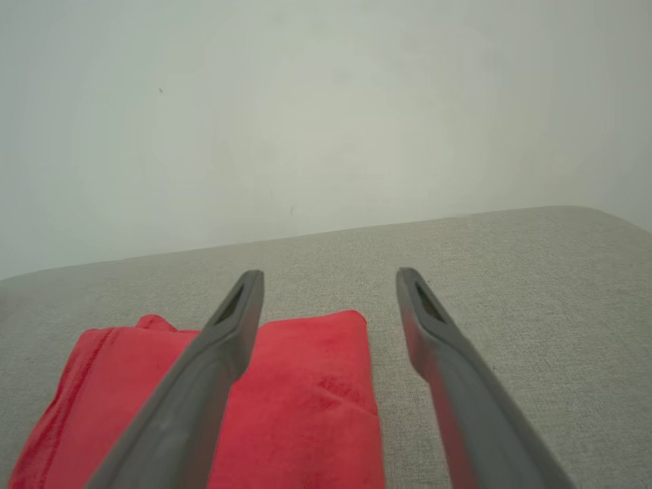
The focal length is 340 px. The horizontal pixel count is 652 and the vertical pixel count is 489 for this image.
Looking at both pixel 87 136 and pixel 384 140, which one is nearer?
pixel 384 140

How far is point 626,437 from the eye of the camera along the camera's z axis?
176 mm

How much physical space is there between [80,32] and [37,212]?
0.389 m

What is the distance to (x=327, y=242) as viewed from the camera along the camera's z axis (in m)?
0.461

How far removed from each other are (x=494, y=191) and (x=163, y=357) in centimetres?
59.4

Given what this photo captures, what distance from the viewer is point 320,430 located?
0.185 metres

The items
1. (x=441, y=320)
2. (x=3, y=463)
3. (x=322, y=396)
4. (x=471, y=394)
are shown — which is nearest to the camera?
(x=471, y=394)

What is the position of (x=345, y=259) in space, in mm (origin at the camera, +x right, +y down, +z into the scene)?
(23, 18, 398)

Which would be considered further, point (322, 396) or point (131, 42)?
point (131, 42)

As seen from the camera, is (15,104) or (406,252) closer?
(406,252)

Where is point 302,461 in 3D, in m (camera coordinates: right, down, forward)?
(-0.012, 0.115, 0.176)

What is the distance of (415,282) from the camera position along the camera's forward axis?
3.95 inches

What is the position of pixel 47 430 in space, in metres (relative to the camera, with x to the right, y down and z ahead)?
(-0.175, 0.117, 0.208)

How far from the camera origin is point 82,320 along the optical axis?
0.368 metres

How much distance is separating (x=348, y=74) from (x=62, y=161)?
0.584m

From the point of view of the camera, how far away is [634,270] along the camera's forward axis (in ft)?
0.993

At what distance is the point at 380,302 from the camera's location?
0.310 meters

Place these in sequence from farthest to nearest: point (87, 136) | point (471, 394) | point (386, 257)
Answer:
point (87, 136) → point (386, 257) → point (471, 394)

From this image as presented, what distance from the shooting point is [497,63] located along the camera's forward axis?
1.713 ft

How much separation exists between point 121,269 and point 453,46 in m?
0.616

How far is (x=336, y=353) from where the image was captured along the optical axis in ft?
0.743

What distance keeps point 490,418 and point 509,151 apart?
62.7 cm

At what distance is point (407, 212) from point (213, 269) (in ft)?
1.249
